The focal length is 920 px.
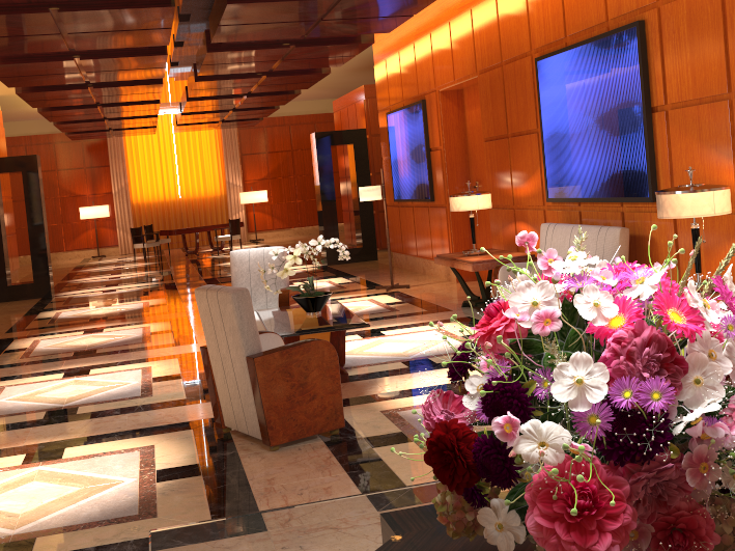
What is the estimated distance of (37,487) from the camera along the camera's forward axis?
5.13 meters

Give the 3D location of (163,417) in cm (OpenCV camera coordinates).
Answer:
(-143, 99, 647)

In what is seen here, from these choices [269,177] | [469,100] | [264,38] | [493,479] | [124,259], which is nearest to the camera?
[493,479]

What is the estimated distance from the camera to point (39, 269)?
16.0 metres

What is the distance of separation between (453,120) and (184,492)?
339 inches

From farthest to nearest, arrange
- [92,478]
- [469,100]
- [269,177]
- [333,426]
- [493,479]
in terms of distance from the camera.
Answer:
[269,177]
[469,100]
[333,426]
[92,478]
[493,479]

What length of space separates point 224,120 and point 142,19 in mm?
14054

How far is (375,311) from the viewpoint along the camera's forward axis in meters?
10.6

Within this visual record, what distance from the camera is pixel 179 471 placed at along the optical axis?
5.17 m

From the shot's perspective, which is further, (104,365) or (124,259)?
(124,259)

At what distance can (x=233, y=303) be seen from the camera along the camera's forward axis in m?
5.28

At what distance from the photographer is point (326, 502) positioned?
2264mm

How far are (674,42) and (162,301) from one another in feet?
29.5

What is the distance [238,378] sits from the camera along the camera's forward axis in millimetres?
5484

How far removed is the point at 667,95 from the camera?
280 inches

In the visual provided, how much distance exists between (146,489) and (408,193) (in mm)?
9654

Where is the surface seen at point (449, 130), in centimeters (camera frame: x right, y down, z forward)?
(112, -199, 1249)

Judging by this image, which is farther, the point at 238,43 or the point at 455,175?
the point at 455,175

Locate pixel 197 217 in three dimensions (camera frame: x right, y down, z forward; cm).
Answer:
(-517, -177, 2781)

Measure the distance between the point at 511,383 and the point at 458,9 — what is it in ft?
34.6

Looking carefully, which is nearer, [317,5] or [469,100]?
[317,5]

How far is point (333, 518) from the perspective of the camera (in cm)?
216

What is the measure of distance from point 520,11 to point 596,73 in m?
1.82
